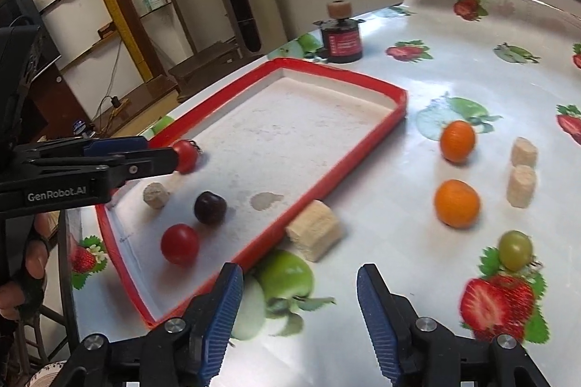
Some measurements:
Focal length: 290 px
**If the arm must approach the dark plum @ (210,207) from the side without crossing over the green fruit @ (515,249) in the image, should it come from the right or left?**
Left

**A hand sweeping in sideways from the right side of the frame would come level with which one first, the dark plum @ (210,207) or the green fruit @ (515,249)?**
The green fruit

